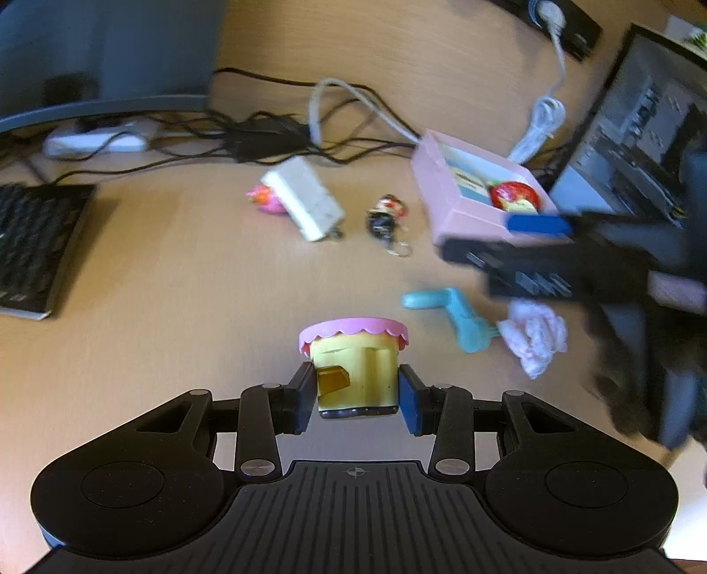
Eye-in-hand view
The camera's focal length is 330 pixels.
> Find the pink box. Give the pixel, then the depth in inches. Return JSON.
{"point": [460, 212], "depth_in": 13}
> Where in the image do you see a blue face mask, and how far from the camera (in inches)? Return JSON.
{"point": null, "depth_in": null}
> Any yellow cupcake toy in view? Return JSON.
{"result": true}
